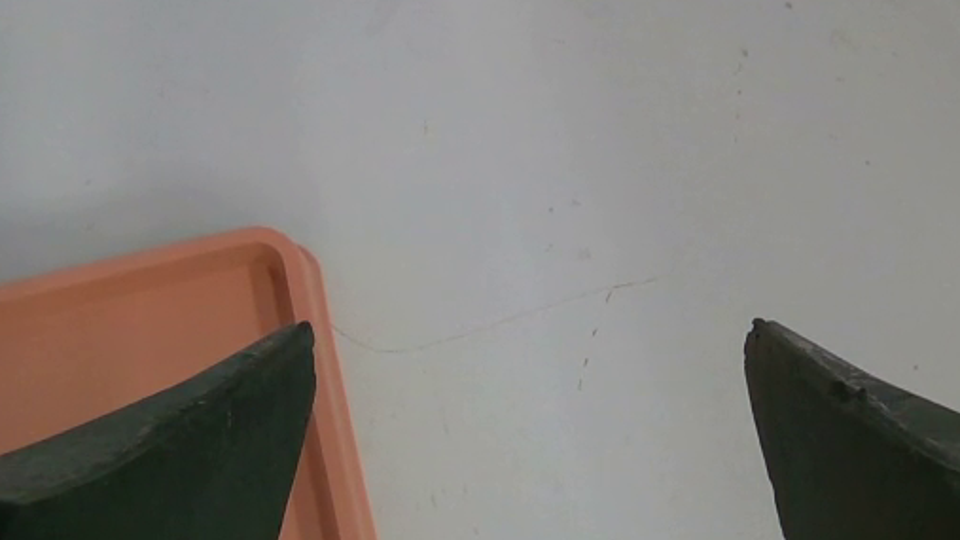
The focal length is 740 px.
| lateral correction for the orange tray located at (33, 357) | left |
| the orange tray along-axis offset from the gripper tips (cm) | 7.9 |
